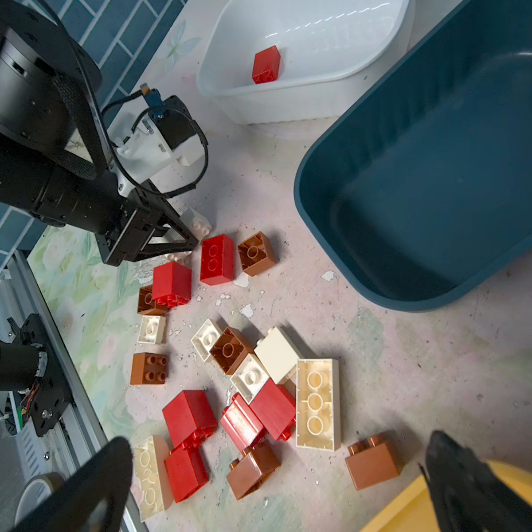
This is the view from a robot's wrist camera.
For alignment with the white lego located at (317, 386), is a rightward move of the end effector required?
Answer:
yep
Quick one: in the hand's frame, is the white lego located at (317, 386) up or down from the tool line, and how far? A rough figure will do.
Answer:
down 10 centimeters
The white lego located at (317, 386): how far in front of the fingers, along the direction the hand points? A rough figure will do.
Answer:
12 centimeters
